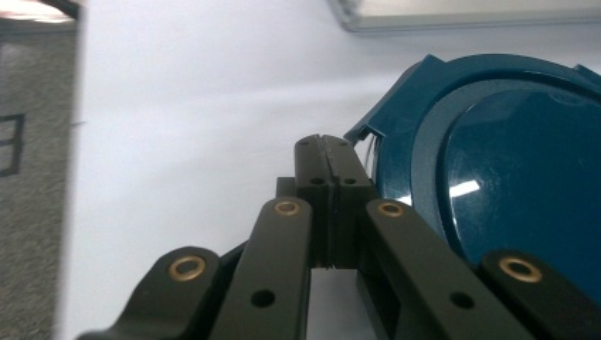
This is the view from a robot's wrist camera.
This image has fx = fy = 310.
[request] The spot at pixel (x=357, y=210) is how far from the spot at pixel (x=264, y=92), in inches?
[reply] 4.8 in
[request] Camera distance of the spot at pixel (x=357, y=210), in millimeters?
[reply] Looks like 87 mm.
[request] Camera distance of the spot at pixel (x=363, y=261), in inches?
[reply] Somewhere near 3.3 in.
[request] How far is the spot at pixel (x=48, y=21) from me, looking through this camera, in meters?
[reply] It's 1.086 m away.
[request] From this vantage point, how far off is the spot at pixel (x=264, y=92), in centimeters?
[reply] I'd say 18.6 cm.
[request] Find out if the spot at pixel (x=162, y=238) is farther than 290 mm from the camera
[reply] No
